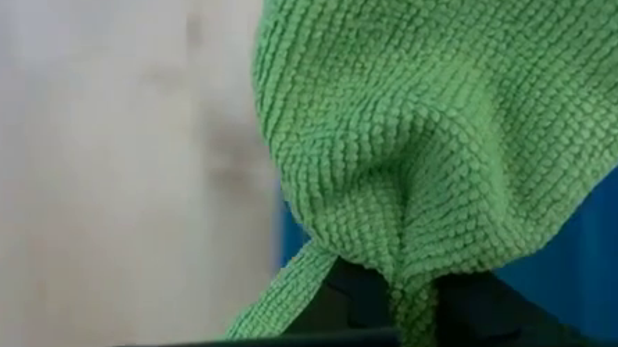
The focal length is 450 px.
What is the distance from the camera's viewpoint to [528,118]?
3.31 inches

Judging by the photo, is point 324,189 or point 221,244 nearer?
point 324,189

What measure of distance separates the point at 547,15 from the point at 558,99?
1.6 centimetres

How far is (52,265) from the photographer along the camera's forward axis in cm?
25.9

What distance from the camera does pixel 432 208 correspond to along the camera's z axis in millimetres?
82

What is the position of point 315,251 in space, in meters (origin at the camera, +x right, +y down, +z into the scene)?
(0.002, 0.016, 0.094)

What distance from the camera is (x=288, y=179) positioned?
90 mm

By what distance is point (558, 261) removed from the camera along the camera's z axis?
0.246m

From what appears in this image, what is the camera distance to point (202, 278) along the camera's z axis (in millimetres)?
256

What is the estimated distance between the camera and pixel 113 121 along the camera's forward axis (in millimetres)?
264

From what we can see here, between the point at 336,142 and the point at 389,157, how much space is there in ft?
0.034

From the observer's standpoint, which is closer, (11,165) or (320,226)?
(320,226)

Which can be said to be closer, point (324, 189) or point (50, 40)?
point (324, 189)

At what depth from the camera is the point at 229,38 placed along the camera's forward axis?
0.265 metres

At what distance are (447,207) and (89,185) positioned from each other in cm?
23.2

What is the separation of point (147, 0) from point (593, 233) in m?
0.292

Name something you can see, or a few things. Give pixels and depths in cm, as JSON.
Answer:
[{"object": "lime green towel", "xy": [497, 106], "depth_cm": 8.5}]

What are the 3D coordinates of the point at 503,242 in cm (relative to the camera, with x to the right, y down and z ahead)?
(3.6, 1.3, 7.8)
